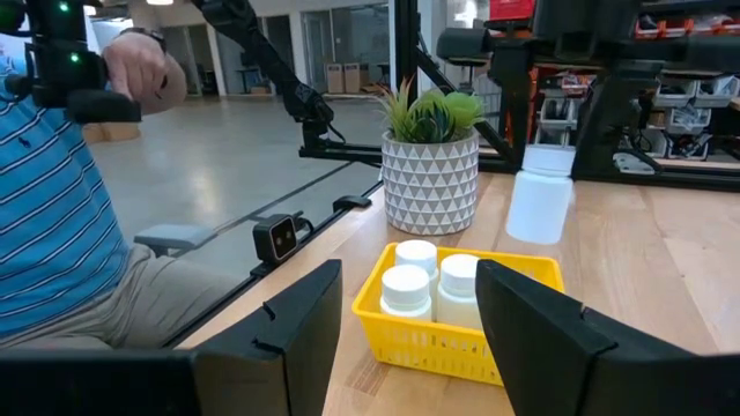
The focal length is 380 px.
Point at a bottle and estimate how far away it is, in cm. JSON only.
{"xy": [405, 299], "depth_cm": 27.8}
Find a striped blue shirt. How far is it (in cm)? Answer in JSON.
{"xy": [63, 246], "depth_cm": 46.2}
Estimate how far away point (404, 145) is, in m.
0.47
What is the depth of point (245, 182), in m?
2.95
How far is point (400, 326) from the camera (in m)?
0.27
